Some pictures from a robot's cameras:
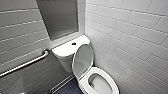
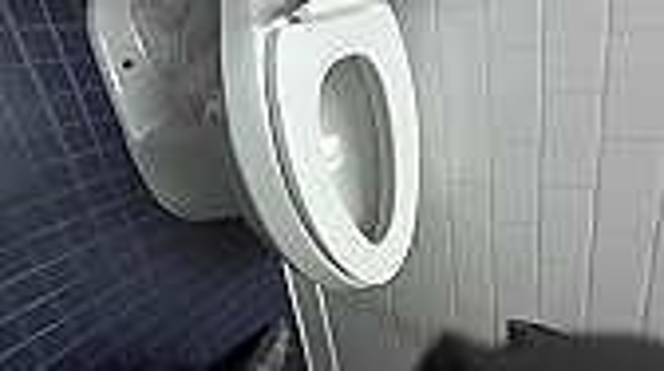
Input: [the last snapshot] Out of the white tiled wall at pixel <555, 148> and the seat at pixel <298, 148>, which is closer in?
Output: the seat
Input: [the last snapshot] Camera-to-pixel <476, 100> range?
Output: about 24.1 in
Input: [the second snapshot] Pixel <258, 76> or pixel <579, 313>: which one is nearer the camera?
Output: pixel <258, 76>
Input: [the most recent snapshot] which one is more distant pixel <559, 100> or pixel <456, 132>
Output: pixel <456, 132>
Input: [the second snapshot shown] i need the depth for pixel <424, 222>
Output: about 29.6 in
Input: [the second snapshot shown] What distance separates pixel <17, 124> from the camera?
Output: about 22.1 in
